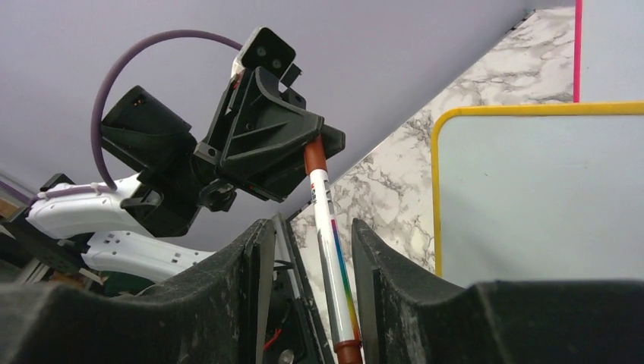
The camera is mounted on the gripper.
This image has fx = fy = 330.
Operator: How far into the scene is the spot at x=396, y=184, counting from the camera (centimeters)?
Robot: 60.6 cm
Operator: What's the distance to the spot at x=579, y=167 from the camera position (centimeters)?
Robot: 16.9 cm
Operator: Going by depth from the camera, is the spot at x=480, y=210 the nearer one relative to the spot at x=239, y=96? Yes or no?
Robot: yes
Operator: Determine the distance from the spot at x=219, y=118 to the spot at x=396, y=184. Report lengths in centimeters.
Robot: 41.4 cm
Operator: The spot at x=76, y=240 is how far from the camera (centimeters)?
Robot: 44.9 cm
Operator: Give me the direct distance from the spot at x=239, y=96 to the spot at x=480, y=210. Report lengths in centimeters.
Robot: 19.8 cm
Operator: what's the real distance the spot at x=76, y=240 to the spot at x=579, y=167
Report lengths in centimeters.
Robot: 55.8 cm
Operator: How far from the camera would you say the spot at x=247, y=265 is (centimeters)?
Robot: 9.3 cm
